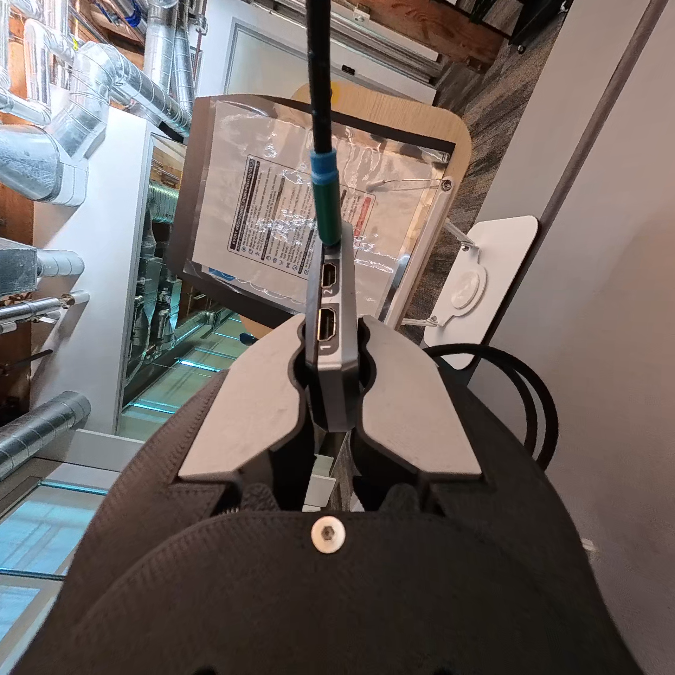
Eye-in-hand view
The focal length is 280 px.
**If you measured straight from the switch at <330, 350> to the spot at <673, 567> with a ruler, what would you get in cm? Answer in JSON.**
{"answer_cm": 26.0}

**Compute the depth of the switch at <330, 350> in camera coordinates. I need it in cm. Answer in JSON.**
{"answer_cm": 9.2}

**What's the z-distance of the spot at <424, 37> from the camera in cm? Answer in JSON.**
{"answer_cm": 218.3}

**Tell me the distance from the viewpoint to the spot at <673, 567>. I need it in cm. Answer in JSON.**
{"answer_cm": 17.2}

**The spot at <90, 256> or the spot at <432, 60>, which one's closer? Answer in JSON.**
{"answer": "spot at <90, 256>"}

**Which is closer to where the photo was taken from, the spot at <578, 616> or the spot at <604, 389>? Answer in JSON.**
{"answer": "spot at <578, 616>"}

**Give the 3D distance separating the spot at <90, 256> and the spot at <424, 37>. I need it in cm. Answer in JSON.**
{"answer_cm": 322.1}

